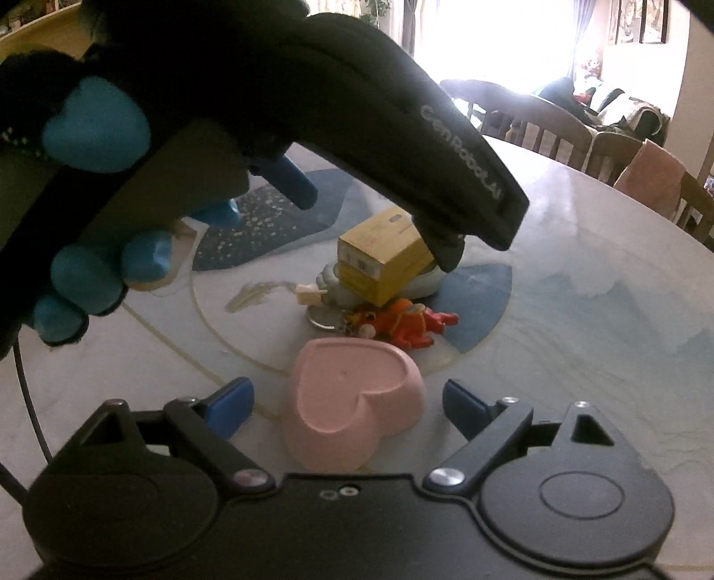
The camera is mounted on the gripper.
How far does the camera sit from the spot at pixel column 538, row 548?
3.5 cm
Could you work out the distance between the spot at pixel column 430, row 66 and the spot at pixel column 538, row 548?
525.3 cm
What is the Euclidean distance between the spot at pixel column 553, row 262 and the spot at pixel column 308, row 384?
22.1 cm
